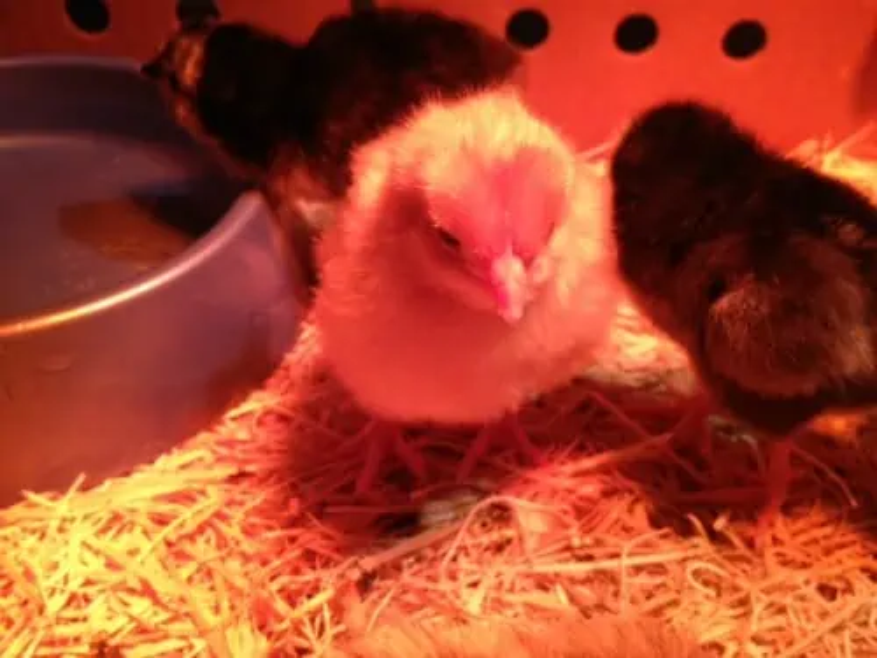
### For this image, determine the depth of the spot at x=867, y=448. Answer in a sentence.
The z-distance from the camera to the spot at x=867, y=448 is 41.6 cm.

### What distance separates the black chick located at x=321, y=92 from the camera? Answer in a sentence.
In this image, the depth of the black chick located at x=321, y=92 is roughly 45.1 cm.

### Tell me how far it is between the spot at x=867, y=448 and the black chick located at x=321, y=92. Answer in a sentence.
In the real scene, the spot at x=867, y=448 and the black chick located at x=321, y=92 are separated by 17.2 cm, point to point.

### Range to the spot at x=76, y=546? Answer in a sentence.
The spot at x=76, y=546 lies at roughly 40.0 cm from the camera.

